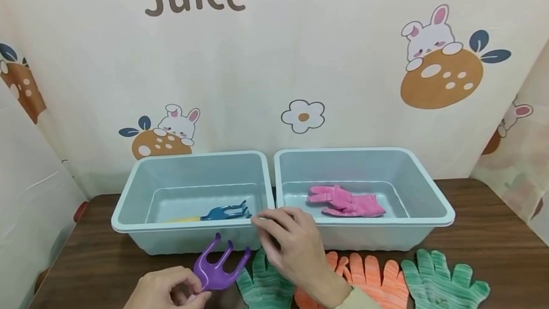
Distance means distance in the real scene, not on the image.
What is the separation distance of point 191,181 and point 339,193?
35.4cm

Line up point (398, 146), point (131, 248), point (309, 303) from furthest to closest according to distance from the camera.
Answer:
1. point (398, 146)
2. point (131, 248)
3. point (309, 303)

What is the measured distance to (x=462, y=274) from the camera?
56.6 centimetres

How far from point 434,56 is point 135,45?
52.5 centimetres

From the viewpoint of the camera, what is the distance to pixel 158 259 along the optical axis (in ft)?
1.883

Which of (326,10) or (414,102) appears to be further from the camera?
(414,102)

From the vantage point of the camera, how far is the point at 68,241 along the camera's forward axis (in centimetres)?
58.6

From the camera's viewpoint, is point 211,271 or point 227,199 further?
point 227,199

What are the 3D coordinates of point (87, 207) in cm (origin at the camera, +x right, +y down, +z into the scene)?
(-46.8, 14.8, 66.0)

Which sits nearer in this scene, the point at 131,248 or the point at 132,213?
the point at 132,213

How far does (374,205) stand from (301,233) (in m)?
0.301

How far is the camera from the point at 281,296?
1.679 feet

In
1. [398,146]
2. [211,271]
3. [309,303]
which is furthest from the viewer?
[398,146]

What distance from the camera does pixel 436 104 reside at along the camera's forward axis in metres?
0.612

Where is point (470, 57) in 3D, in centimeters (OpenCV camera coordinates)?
(33.6, -18.7, 54.2)

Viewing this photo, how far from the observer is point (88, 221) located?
2.074 ft

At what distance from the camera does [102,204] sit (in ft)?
2.207

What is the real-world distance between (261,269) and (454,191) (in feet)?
1.748

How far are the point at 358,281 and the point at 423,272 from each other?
12.2 cm

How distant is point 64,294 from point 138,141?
35.0 centimetres

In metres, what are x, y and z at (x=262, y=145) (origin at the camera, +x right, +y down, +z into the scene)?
(-0.027, -0.021, 0.628)

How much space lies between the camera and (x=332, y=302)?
41.0 centimetres

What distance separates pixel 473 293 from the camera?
20.97 inches
